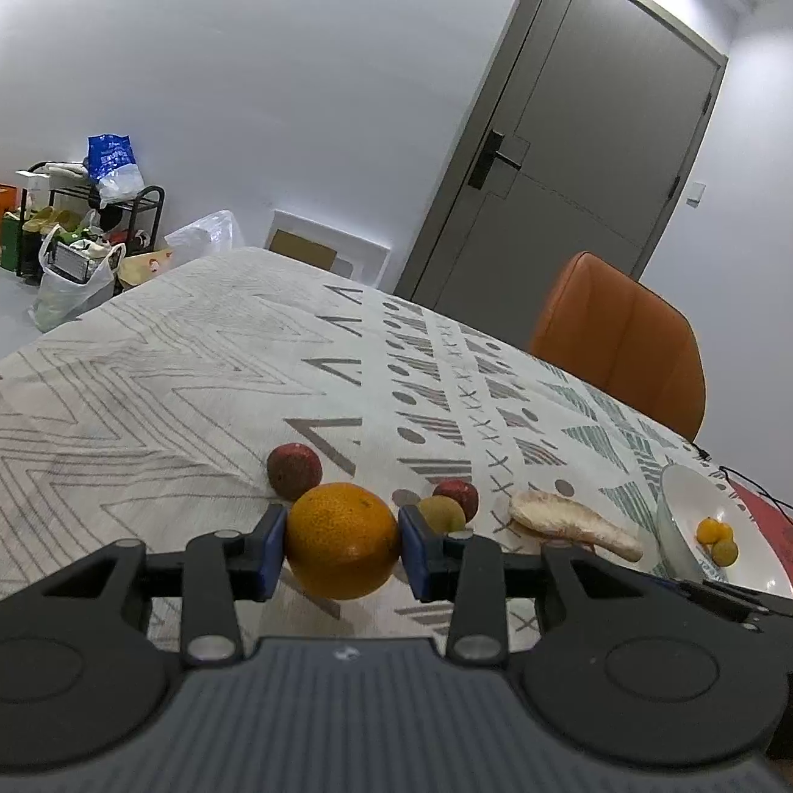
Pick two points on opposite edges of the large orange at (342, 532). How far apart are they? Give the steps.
Physical size ≈ 3.6 cm
Opposite edges: (342, 482), (342, 599)
Size in the image = 599 − 482 = 117 px
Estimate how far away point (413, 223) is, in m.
1.57
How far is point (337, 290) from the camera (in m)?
0.46
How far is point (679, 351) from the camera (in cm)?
74.9
